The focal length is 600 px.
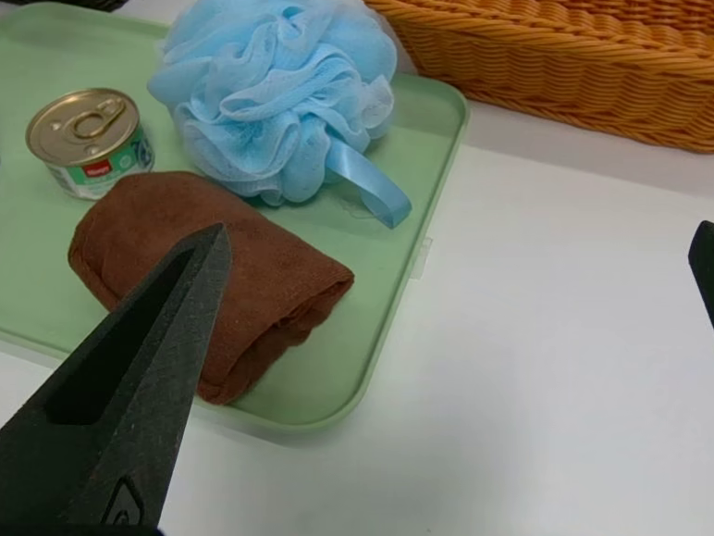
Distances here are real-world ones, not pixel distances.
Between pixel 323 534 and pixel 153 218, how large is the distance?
0.547 feet

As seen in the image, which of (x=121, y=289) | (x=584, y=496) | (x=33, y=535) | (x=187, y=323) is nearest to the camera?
(x=33, y=535)

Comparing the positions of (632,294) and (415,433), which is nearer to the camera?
(415,433)

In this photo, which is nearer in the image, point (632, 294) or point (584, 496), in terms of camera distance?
point (584, 496)

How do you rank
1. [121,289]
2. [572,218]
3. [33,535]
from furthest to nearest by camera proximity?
[572,218] > [121,289] > [33,535]

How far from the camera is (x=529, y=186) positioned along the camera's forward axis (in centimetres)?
37.3

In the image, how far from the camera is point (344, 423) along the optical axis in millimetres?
294

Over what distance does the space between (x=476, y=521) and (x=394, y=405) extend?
2.60 inches

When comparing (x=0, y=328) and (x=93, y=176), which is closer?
(x=0, y=328)

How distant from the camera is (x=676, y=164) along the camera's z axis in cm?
37.8

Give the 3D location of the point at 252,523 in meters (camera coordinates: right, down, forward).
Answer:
(-0.046, 0.114, 0.271)

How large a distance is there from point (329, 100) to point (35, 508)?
0.271 metres

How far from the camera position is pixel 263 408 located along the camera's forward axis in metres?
0.299

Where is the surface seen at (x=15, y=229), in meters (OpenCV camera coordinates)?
(-0.204, -0.023, 0.376)

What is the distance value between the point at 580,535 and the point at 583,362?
8.6 centimetres

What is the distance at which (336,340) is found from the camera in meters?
0.318

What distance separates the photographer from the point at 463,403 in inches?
11.65

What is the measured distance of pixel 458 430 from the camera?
28.8cm

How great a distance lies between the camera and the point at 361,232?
0.358m

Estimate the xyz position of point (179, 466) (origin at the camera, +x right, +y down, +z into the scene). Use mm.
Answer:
(-82, 93, 288)

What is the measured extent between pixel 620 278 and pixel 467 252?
8.8 centimetres

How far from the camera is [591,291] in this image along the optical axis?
1.074 ft

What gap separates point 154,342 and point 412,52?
357mm
